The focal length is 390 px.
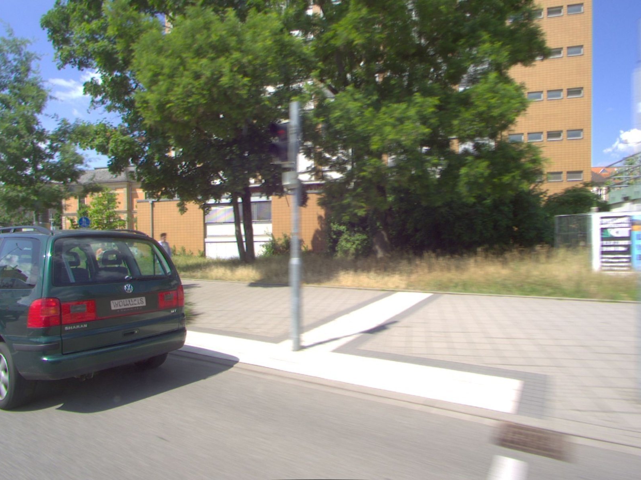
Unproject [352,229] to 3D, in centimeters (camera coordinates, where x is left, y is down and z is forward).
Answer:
(-202, -65, 2483)

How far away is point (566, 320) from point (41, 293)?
7728 mm

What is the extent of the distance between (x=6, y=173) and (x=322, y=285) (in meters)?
8.80

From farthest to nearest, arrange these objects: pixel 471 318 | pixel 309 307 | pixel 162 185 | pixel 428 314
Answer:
1. pixel 162 185
2. pixel 309 307
3. pixel 428 314
4. pixel 471 318

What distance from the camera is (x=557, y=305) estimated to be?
8326mm

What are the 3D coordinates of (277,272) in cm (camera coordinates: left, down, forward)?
(173, 123, 1549)

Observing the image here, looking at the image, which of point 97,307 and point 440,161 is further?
point 440,161

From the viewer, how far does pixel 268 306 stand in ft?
30.0

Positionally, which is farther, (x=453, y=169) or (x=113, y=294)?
(x=453, y=169)

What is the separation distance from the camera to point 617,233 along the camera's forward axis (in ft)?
35.0

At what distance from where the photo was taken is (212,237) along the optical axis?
3099 centimetres

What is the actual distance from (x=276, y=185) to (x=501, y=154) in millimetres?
7622

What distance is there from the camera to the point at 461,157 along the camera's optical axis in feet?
43.5

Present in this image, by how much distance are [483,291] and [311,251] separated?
18852 millimetres

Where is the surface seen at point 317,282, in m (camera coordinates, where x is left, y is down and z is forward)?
(0.09, 1.33, 12.81)

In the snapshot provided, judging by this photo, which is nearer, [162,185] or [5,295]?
[5,295]

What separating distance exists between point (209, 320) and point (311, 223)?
67.8ft

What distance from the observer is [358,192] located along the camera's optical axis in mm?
12594

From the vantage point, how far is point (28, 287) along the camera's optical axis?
12.8 ft

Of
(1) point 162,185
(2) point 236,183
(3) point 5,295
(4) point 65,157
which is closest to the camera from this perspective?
(3) point 5,295

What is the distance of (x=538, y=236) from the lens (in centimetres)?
1922

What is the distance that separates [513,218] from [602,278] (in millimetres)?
10378

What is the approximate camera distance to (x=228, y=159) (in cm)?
1297
